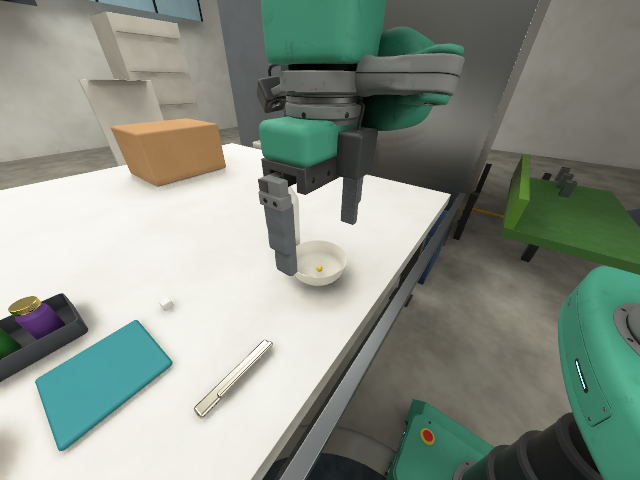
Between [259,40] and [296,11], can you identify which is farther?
[259,40]

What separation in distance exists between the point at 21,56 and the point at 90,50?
1.013m

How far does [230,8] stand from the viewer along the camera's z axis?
8.262 ft

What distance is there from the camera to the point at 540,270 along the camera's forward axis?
1.971m

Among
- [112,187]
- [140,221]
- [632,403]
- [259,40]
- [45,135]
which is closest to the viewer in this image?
[632,403]

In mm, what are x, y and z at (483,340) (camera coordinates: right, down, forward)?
(994, 611, 1430)

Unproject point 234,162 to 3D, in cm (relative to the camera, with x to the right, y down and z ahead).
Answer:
(-63.3, -57.3, 174.0)

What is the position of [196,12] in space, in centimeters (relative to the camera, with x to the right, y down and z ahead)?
(-288.1, -530.7, 548.6)

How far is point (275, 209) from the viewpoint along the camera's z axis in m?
0.183

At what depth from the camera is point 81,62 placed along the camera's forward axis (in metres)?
4.525

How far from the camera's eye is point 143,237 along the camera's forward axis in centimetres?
91.3

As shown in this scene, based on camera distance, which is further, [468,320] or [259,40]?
[259,40]

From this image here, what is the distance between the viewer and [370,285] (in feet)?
2.352

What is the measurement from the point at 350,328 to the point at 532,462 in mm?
464

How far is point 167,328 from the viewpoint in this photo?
58.5cm

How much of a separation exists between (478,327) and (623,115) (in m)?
5.864

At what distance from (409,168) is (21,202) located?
2496 millimetres

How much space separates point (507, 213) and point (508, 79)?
0.850 metres

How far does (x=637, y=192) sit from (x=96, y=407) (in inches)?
234.11

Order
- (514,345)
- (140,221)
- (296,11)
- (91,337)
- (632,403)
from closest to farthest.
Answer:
(296,11)
(632,403)
(91,337)
(140,221)
(514,345)

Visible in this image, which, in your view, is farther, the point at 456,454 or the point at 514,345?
the point at 514,345

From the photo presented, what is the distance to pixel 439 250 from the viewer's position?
1976mm

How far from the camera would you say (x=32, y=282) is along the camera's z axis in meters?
0.707
